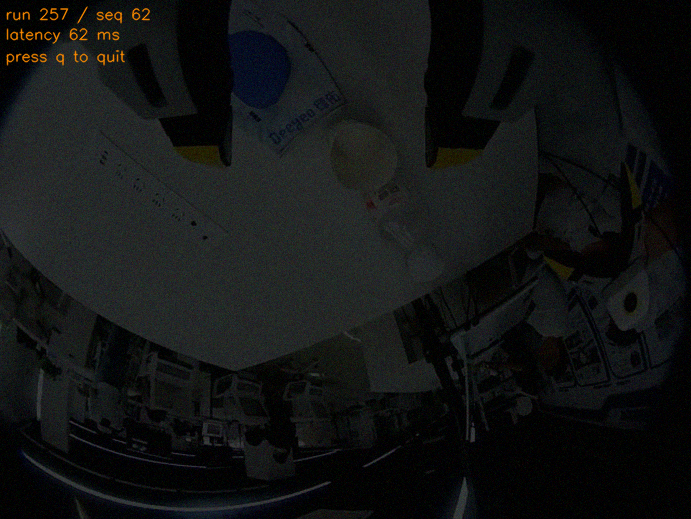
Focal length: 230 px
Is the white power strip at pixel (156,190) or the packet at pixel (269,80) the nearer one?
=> The packet.
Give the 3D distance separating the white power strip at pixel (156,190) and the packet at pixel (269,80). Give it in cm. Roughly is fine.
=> Approx. 22 cm.
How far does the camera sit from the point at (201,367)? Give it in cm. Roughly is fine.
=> Approx. 267 cm.
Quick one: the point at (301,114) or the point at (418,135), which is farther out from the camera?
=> The point at (418,135).
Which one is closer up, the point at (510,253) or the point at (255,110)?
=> The point at (255,110).
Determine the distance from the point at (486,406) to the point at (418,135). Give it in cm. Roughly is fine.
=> Approx. 529 cm.
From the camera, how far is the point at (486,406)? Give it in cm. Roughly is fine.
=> Approx. 329 cm.
